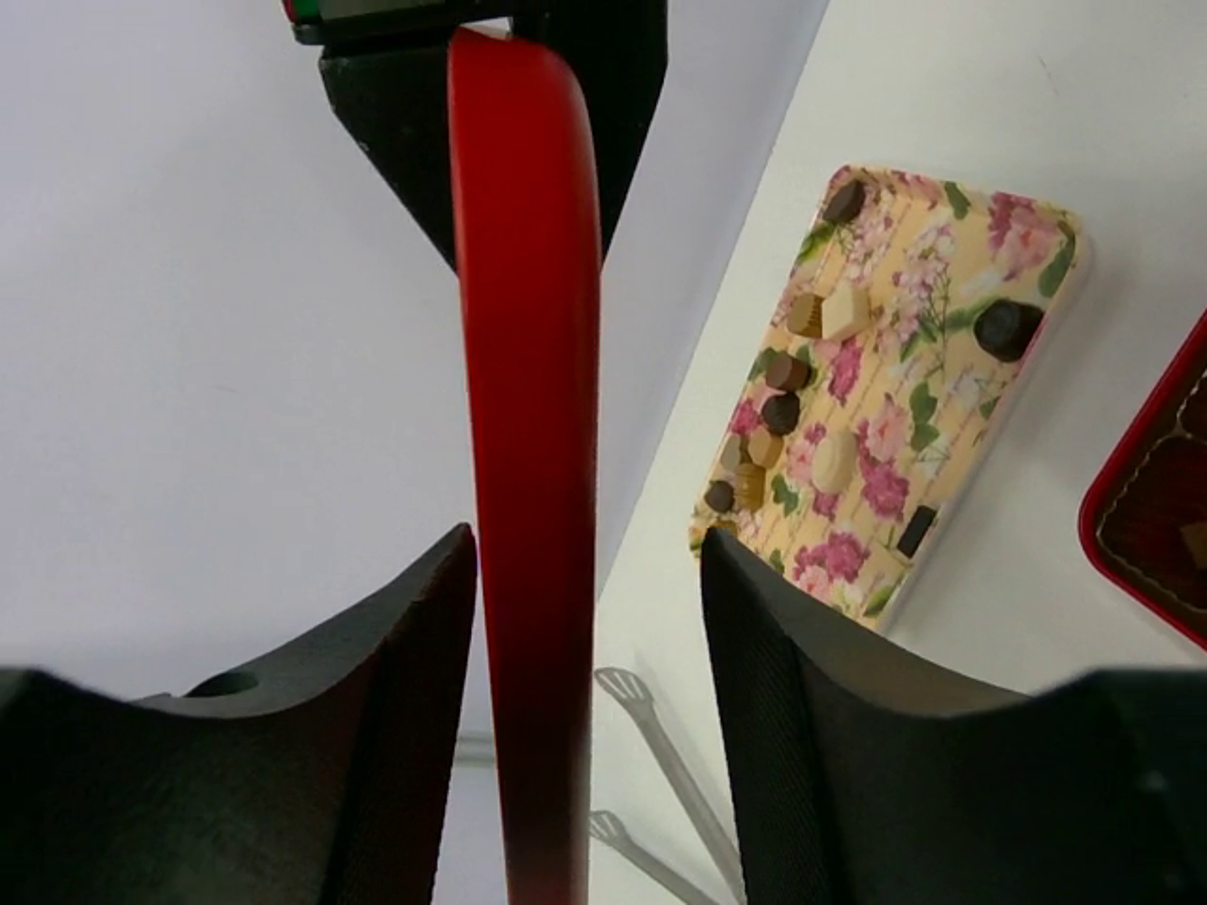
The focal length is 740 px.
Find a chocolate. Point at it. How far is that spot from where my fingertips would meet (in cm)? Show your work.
Where the fingertips would meet: at (588, 547), depth ≈ 14.9 cm
Chocolate: at (1008, 325), depth ≈ 33.2 cm
Ahead = object depth - fingertip depth = 33.2 - 14.9 = 18.3 cm
Right of the fingertips ≈ 18.5 cm
Down from the fingertips ≈ -7.7 cm
Total distance = √(ahead² + right² + down²) = √(18.3² + 18.5² + (-7.7)²) = 27.1 cm
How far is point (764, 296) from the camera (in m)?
0.57
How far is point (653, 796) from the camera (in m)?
0.58
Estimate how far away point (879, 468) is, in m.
0.41
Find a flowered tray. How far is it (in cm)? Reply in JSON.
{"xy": [936, 249], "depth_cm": 39.8}
